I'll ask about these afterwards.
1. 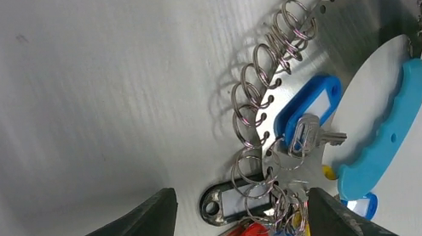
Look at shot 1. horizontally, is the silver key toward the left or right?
right
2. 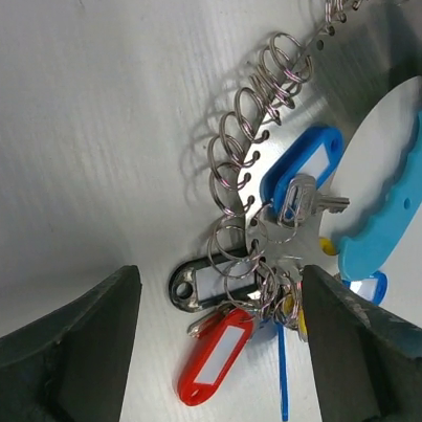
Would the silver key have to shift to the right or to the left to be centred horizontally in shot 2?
left
